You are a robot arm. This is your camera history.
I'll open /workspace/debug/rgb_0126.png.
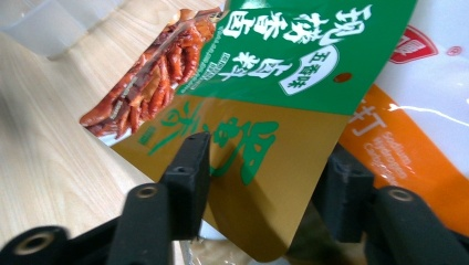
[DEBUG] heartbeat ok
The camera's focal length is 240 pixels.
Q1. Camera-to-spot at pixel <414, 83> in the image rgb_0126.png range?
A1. Its depth is about 4.1in.

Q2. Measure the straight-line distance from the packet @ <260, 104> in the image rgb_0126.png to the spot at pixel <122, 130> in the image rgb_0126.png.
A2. Best guess: 4.7in.

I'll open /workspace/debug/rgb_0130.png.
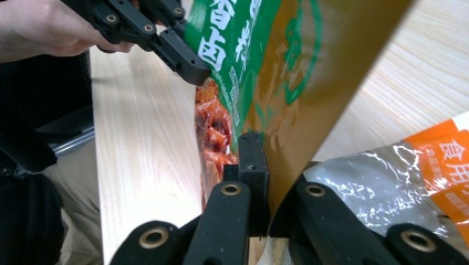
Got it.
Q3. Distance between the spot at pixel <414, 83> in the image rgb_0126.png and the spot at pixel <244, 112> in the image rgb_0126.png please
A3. Approximately 3.1in.

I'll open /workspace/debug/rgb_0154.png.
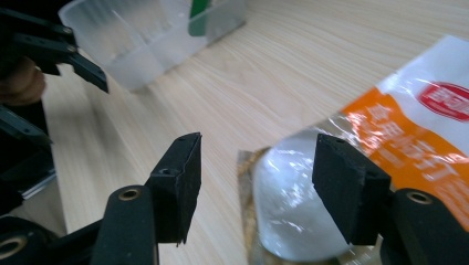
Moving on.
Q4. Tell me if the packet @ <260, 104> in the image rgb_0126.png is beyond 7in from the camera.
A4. no

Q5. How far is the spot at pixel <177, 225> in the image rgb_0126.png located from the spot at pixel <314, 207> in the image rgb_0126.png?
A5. approx 2.0in

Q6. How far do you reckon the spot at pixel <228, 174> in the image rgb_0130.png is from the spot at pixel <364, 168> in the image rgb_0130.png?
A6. Straight line: 4.1in.

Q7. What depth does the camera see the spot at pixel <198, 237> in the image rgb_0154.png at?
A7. The camera is 7.5in from the spot at pixel <198, 237> in the image rgb_0154.png.

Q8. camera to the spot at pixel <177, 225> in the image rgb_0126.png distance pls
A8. Roughly 2.9in.

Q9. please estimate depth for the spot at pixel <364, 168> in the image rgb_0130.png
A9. 5.9in, roughly.

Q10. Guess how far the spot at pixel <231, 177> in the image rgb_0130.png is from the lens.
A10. It's 3.5in away.

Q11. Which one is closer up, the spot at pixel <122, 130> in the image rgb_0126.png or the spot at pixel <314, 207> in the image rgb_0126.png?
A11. the spot at pixel <314, 207> in the image rgb_0126.png

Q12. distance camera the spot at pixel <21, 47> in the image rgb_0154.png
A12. 8.5in from the camera.

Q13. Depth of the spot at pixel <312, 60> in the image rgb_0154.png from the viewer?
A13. The spot at pixel <312, 60> in the image rgb_0154.png sits about 11.2in away.

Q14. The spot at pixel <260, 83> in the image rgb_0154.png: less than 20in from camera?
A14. yes

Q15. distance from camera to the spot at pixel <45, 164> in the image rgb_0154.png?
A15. That's 45.8in.

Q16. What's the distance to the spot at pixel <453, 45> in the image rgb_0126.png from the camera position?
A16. Depth: 4.2in.

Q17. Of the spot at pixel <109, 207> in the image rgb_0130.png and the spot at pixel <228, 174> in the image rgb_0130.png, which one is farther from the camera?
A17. The spot at pixel <109, 207> in the image rgb_0130.png is the farther one.

